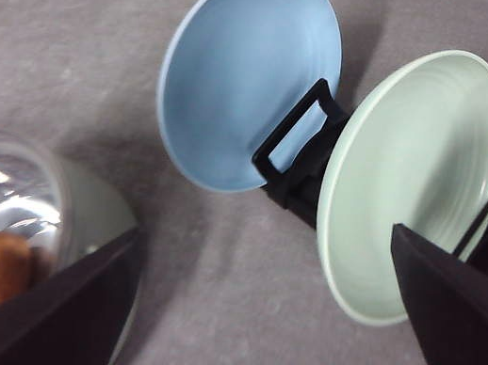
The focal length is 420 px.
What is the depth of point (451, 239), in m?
0.350
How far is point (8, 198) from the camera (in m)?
0.423
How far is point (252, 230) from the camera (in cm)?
43.1
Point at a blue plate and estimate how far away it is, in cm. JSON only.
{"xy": [258, 38], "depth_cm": 38.2}
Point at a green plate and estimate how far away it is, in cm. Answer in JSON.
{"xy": [420, 157], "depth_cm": 33.1}
